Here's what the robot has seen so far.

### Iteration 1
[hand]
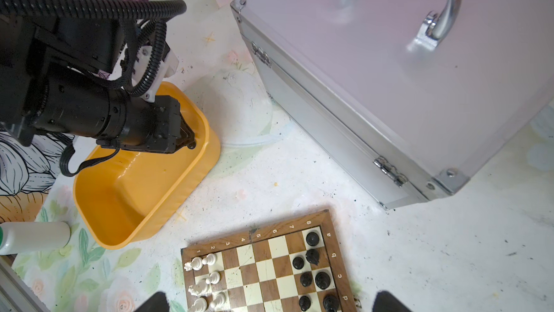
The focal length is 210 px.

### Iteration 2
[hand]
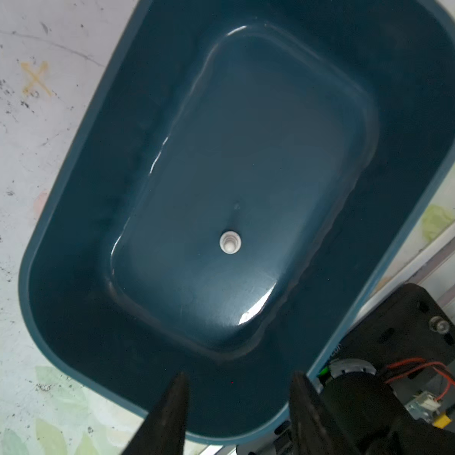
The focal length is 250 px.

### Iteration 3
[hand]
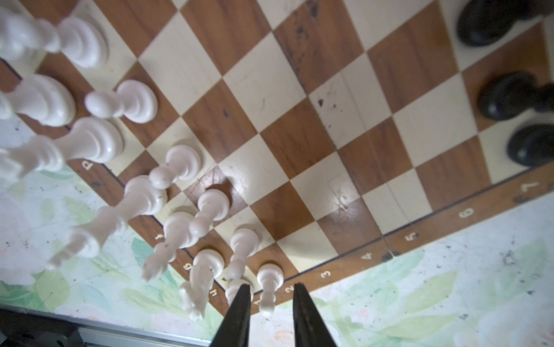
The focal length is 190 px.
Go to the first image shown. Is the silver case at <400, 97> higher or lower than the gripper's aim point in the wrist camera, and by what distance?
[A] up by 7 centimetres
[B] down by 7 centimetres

[A] up by 7 centimetres

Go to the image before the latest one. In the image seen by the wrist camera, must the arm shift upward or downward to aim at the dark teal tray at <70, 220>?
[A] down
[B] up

[B] up

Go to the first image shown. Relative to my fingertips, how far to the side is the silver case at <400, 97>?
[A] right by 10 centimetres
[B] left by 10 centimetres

[A] right by 10 centimetres

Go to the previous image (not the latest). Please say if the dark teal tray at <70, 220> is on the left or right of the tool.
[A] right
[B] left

[B] left

